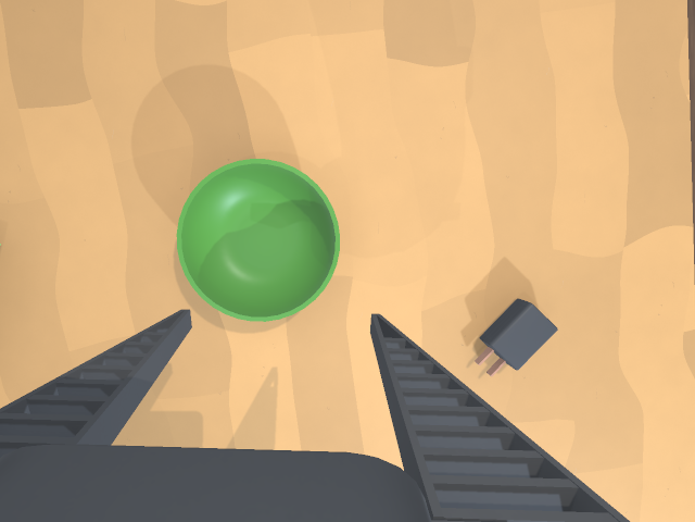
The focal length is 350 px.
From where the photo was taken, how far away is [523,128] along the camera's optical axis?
260 mm

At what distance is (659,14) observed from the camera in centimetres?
26.4

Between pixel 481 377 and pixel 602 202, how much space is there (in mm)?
156

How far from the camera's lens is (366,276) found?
25.6 cm

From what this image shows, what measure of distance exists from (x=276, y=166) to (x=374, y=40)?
0.115 meters

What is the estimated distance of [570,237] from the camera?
27.3cm

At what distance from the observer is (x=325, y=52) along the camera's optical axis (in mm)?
236

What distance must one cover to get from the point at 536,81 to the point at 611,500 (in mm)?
333

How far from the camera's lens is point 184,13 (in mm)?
221

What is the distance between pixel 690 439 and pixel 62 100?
536mm

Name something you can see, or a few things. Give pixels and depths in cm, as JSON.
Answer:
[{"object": "plug", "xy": [516, 336], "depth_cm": 25.7}, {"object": "bowl", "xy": [257, 239], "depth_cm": 23.9}]

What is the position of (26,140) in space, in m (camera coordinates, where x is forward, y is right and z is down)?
(0.215, -0.220, -0.082)

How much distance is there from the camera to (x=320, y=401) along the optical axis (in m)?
0.262

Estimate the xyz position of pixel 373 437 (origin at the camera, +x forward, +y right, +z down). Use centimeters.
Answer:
(27.1, 1.8, 13.7)

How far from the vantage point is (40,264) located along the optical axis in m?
0.225
